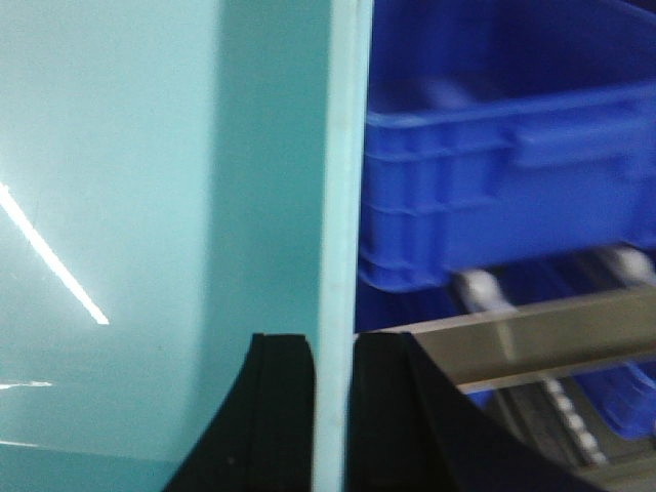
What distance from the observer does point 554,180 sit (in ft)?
1.351

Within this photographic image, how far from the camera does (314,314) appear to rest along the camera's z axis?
0.723ft

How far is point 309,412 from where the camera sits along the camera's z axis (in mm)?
86

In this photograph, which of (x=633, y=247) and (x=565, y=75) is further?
(x=565, y=75)

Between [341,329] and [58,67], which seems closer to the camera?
[341,329]

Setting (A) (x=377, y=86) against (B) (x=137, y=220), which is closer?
(B) (x=137, y=220)

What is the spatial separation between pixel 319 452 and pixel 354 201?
6.1 centimetres

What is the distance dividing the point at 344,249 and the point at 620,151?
0.355 meters

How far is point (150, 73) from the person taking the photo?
0.666ft

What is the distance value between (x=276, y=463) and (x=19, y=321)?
175mm

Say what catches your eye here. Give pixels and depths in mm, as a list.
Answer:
- dark bin (493, 175): 398 mm

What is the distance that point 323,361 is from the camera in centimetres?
10.5

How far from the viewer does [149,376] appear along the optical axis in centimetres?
20.5

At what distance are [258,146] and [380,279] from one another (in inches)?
10.44

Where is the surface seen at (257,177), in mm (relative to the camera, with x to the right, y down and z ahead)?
(-29, -21, 209)

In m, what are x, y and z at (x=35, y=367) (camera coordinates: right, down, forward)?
(-0.117, 0.056, 0.205)

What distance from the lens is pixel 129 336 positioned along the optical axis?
206 millimetres

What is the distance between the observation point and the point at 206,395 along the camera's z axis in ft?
0.676
